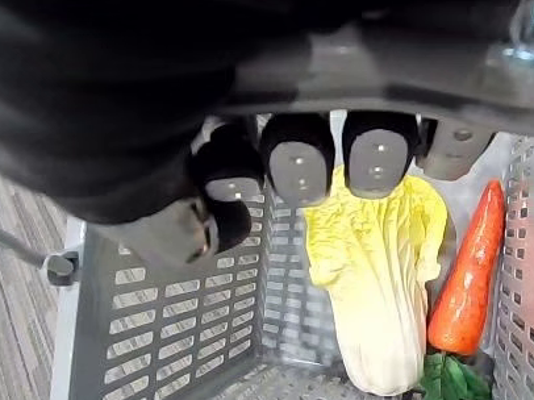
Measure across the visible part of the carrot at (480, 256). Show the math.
True span ≈ 13.2 cm
Opposite edges: (448, 350), (503, 193)
Span in the image = √((503 − 448)² + (350 − 193)²) = 166 px
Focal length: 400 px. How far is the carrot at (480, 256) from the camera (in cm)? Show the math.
Distance = focal length × true span ÷ span in the image = 400 × 13.2 ÷ 166 = 31.8 cm
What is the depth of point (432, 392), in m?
0.294
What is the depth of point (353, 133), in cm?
8.7
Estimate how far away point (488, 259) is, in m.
0.315
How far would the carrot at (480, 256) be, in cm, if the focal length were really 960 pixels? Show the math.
Distance = focal length × true span ÷ span in the image = 960 × 13.2 ÷ 166 = 76.3 cm
